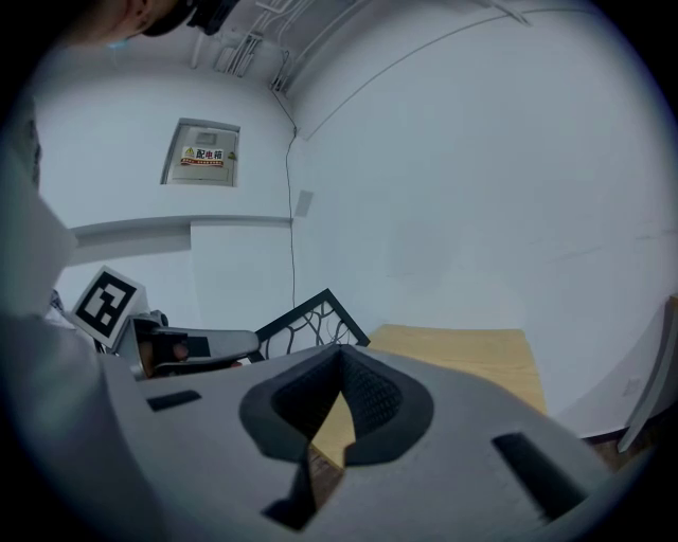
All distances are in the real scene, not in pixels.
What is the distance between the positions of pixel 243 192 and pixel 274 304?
2.506 ft

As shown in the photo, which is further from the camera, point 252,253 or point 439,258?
point 252,253

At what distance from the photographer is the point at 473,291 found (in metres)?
0.497

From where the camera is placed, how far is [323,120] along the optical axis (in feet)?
3.078

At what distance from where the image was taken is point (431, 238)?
1.947ft

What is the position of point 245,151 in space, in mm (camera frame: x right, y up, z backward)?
(-678, 821, -895)

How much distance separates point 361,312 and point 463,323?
51.1 cm

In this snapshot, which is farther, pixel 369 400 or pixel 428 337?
pixel 428 337

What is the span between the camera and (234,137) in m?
0.865

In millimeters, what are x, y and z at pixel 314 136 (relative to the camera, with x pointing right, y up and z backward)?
(-205, 1018, -1030)

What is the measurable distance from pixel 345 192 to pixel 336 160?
0.812 feet

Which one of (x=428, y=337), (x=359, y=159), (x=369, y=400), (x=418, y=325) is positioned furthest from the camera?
(x=359, y=159)

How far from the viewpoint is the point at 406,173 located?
627 millimetres

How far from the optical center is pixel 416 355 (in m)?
0.455

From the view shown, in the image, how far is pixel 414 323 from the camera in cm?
67.0

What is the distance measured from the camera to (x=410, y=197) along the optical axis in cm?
63.2

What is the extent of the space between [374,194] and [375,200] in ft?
0.112
